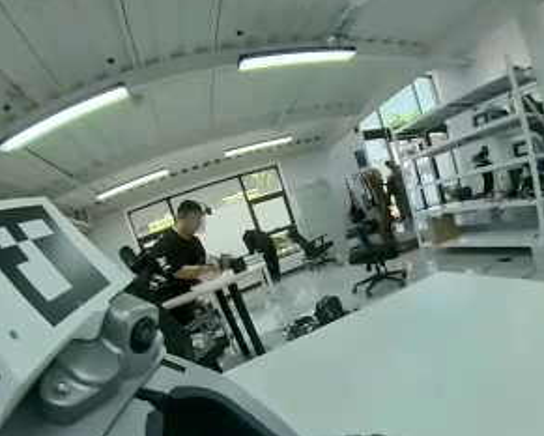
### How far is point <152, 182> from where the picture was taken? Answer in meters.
5.628 m.

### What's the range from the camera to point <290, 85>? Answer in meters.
3.960 m.

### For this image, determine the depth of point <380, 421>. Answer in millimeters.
163 mm.

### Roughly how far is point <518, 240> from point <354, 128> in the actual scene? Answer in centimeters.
359.4 cm.

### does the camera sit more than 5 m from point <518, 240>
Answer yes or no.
No.

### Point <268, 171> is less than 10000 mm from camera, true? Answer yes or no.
Yes.

